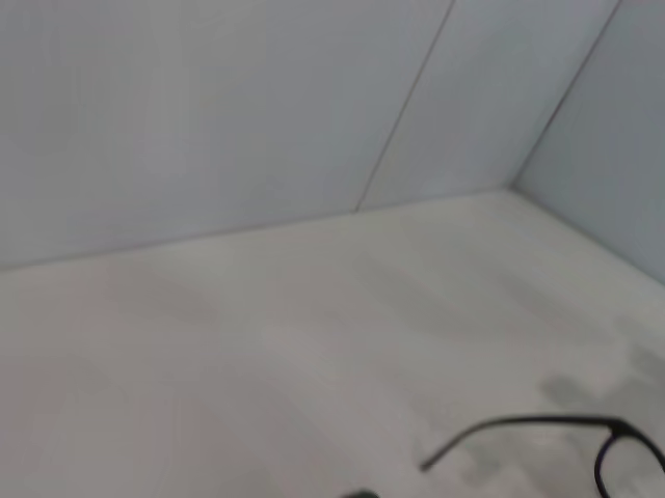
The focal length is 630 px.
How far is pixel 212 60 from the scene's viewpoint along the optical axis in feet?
1.392

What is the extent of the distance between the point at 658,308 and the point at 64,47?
670 mm

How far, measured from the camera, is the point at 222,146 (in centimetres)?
48.2

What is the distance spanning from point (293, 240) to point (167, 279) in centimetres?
14.1

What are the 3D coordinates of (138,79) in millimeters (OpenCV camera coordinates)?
(-115, -107, 393)

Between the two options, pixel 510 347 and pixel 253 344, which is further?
pixel 510 347

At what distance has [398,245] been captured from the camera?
0.627 m

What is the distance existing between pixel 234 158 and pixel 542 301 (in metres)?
0.344

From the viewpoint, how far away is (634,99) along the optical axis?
81.7 cm

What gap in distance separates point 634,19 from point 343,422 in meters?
0.683

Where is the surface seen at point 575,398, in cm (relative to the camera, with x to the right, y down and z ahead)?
(19.9, 11.8, 51.0)

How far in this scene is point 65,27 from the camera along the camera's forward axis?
342 millimetres

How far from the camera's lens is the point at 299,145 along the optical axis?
550mm

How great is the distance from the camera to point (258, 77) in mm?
463

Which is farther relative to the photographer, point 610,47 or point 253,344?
point 610,47

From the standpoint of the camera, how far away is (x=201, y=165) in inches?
18.80

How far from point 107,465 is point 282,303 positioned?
0.189 meters

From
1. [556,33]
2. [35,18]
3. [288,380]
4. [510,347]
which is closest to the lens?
[35,18]

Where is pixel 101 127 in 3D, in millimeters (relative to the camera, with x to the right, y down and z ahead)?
(-139, -78, 396)

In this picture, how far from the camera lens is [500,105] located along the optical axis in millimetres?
780

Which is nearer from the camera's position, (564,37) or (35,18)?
(35,18)

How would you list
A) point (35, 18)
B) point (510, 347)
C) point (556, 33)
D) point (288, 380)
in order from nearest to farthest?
point (35, 18)
point (288, 380)
point (510, 347)
point (556, 33)

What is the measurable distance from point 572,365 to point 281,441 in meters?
0.304
